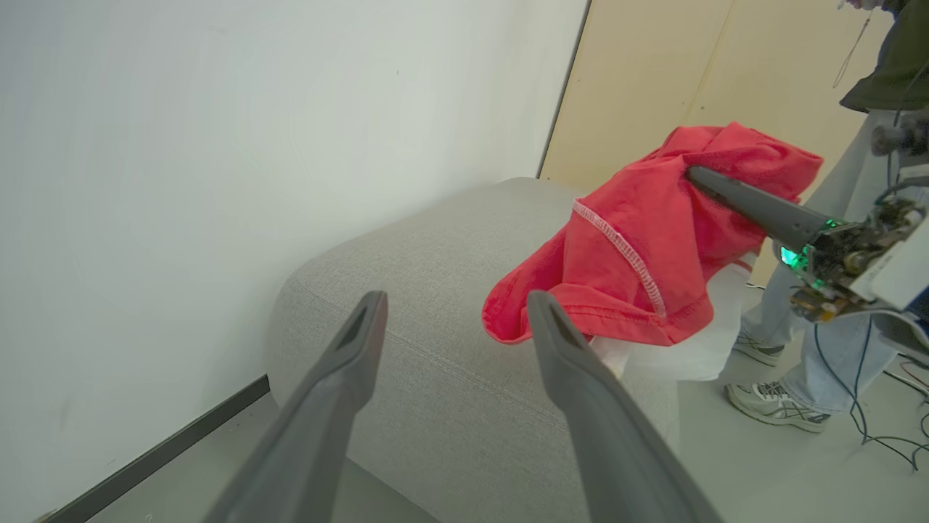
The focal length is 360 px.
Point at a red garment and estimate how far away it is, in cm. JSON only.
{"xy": [647, 240], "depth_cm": 20.4}
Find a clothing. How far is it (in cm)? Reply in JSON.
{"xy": [811, 382], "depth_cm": 79.9}
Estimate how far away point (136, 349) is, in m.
0.432
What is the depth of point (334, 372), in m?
0.076
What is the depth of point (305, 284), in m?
0.467
